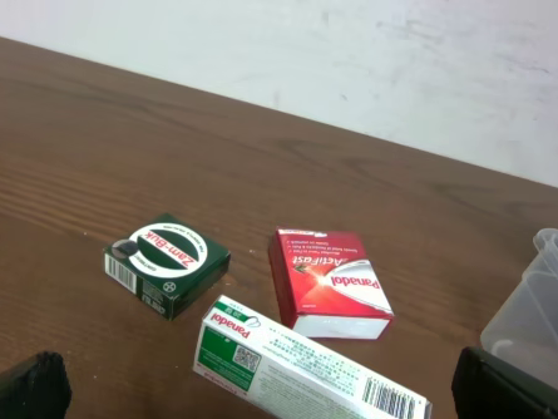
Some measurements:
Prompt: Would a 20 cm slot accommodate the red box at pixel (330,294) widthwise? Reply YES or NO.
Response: YES.

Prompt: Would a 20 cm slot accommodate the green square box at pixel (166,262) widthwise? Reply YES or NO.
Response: YES.

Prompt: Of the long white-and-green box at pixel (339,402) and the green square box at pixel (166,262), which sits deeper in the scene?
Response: The green square box.

